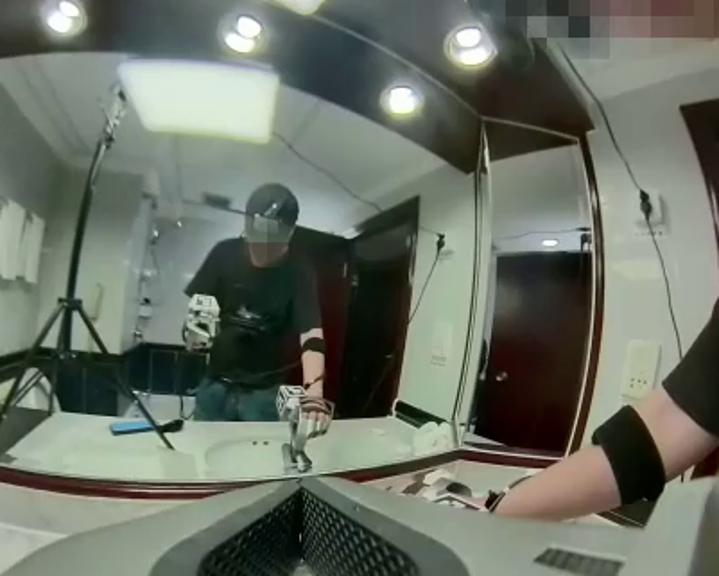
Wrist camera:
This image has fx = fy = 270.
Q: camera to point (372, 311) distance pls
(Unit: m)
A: The depth is 1.75 m.
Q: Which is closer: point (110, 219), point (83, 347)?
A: Closer: point (83, 347)
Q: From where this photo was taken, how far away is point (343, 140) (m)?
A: Somewhere near 1.37 m.
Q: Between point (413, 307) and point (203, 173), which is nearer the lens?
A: Point (413, 307) is nearer.
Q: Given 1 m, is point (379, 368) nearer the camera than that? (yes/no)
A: No
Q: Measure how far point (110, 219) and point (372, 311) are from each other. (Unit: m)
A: Looks like 1.80 m.
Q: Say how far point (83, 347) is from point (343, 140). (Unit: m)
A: I'd say 1.94 m.
